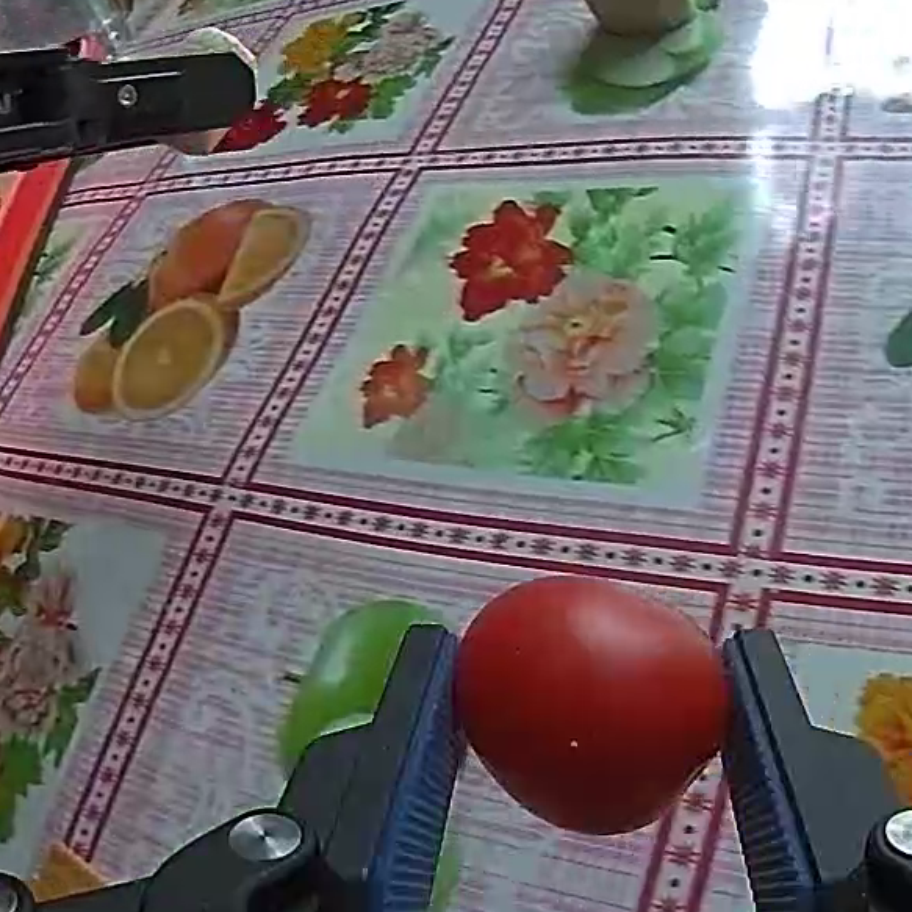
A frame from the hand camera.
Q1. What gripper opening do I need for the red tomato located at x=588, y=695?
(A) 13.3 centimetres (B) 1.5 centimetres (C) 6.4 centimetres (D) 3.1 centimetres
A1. D

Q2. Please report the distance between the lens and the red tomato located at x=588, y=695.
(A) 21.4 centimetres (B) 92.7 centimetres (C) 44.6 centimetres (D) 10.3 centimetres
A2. D

